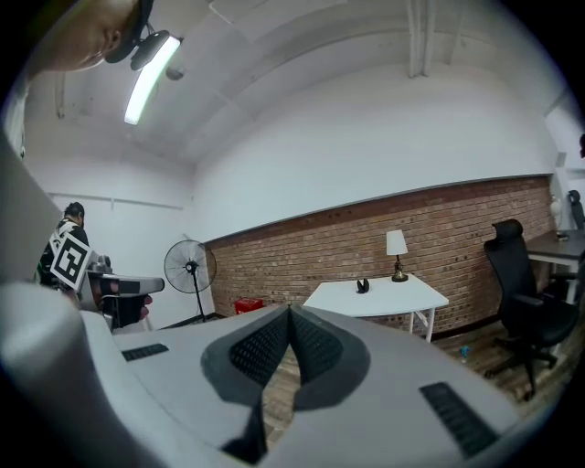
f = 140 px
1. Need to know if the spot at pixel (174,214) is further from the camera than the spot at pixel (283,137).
yes
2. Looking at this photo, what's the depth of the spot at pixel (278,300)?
That's 1.55 m.
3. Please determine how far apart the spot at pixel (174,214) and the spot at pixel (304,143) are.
About 2.43 m apart.
